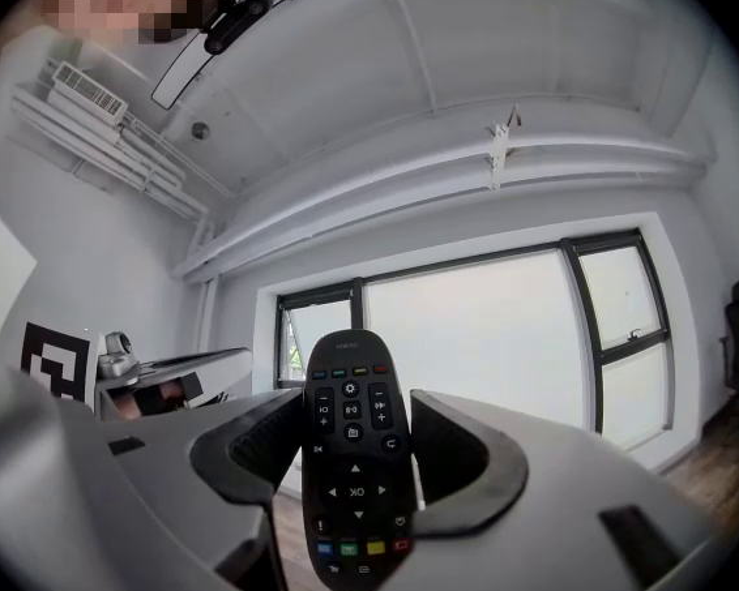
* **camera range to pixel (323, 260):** 1.50 m
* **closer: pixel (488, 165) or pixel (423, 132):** pixel (488, 165)
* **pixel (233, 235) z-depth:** 1.22 m
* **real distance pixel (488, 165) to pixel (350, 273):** 1.16 m
